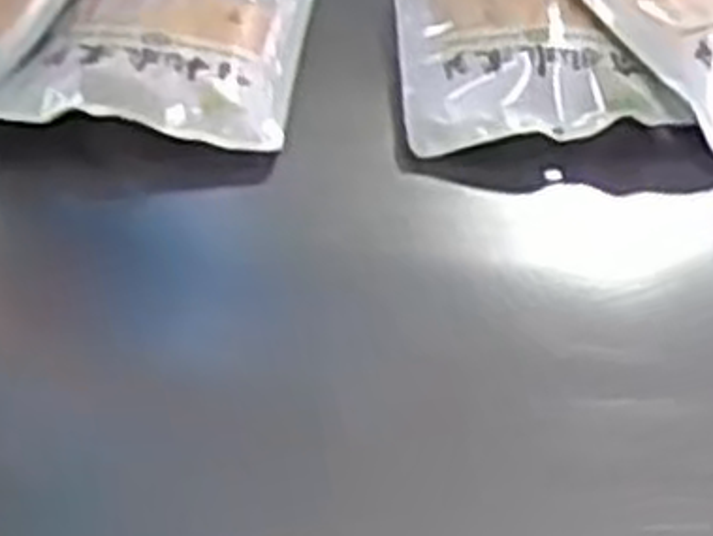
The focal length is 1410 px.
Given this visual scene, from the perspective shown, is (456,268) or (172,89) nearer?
(172,89)

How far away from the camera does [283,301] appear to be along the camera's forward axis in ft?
4.169

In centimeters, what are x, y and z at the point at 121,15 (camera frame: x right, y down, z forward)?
(-14.0, -15.0, 85.2)

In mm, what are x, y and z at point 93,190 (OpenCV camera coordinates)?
(-145, -43, 791)

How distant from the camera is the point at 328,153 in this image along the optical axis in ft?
3.794

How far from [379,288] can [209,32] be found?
47.7cm

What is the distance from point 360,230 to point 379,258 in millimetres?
36

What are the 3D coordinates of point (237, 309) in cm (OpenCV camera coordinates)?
(-10.4, 3.7, 125.9)

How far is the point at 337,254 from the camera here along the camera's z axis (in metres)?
1.255

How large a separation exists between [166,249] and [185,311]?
2.95 inches

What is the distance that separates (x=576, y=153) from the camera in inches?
30.02

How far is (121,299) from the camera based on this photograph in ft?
3.999

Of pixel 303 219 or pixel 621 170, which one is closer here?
pixel 621 170

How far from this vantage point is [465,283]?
131.2 centimetres

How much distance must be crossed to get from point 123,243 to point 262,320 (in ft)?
0.532

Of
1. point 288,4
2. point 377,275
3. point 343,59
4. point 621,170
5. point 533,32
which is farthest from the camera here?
point 377,275

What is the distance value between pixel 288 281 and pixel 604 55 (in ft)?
1.660

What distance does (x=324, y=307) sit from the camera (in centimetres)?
128.8

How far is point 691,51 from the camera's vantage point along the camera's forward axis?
816 mm

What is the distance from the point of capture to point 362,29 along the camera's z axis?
1.112m

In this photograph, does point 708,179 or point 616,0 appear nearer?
point 708,179

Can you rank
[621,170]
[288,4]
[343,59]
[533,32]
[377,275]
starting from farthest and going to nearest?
[377,275] > [343,59] > [288,4] > [533,32] > [621,170]

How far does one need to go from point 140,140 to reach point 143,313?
48.4 centimetres
